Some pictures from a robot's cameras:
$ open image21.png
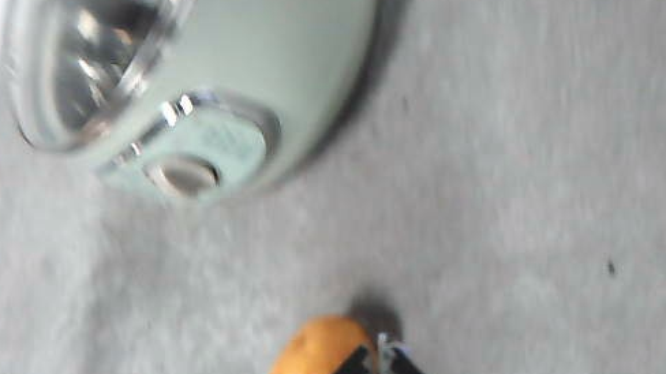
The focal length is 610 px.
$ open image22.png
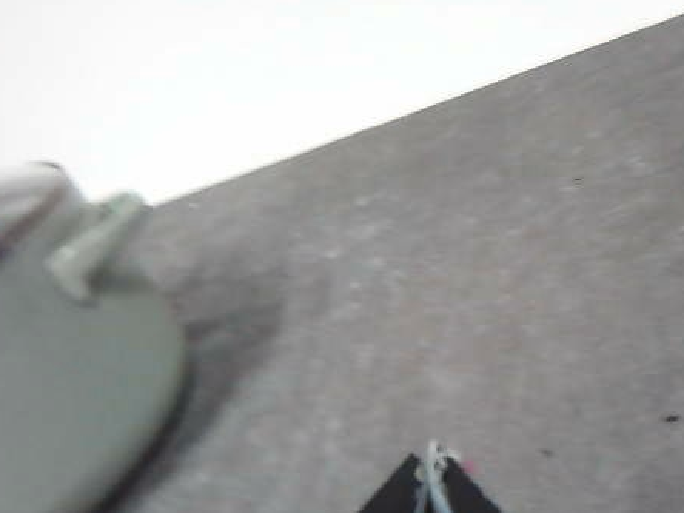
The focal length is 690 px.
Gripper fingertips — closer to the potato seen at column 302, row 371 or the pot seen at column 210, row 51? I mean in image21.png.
The potato
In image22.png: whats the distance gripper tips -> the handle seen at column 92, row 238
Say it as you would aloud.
Twenty-seven centimetres
